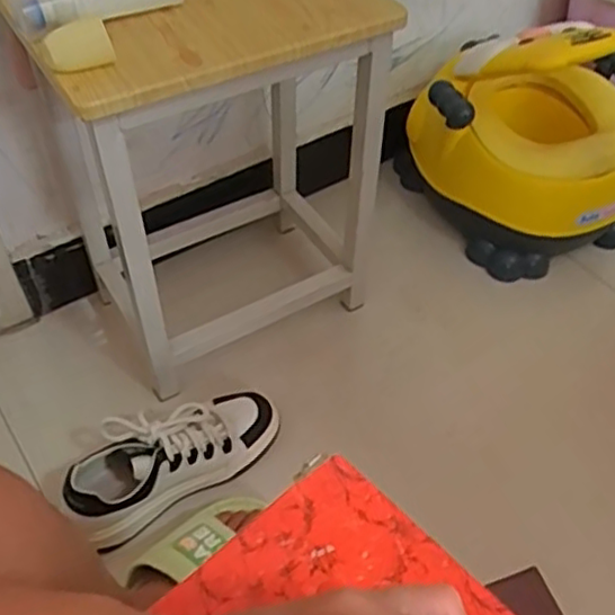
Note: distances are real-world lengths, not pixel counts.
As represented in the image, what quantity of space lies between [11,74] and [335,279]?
44.5 centimetres

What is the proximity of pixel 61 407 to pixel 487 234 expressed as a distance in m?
0.661

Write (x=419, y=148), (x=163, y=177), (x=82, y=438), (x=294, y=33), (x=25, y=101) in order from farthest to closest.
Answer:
(x=419, y=148)
(x=163, y=177)
(x=82, y=438)
(x=25, y=101)
(x=294, y=33)

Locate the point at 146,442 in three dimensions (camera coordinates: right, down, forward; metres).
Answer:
(-0.169, 0.141, 0.756)

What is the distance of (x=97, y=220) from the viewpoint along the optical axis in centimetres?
93.0

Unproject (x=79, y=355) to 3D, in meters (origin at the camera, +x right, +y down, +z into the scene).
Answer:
(-0.324, 0.068, 1.019)

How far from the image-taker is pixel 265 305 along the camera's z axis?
0.902 metres

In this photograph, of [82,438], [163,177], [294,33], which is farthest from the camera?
[163,177]

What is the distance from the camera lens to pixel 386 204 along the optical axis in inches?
46.22

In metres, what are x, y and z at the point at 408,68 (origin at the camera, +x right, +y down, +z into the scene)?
(0.160, -0.380, 1.109)

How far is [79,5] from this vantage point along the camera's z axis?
0.621 metres

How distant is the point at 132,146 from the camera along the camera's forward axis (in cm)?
89.5

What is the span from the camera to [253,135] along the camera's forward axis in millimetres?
1014

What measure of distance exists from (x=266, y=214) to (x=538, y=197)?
0.393m

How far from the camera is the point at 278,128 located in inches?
36.60

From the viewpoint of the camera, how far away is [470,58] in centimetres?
102.7

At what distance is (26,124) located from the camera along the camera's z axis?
31.20 inches

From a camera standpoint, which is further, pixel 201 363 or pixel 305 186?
pixel 305 186

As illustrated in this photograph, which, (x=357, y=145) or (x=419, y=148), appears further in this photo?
(x=419, y=148)

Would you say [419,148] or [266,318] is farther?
[419,148]

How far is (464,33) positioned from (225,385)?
683mm

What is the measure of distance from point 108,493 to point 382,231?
1.979 feet

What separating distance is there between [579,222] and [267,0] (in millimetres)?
537
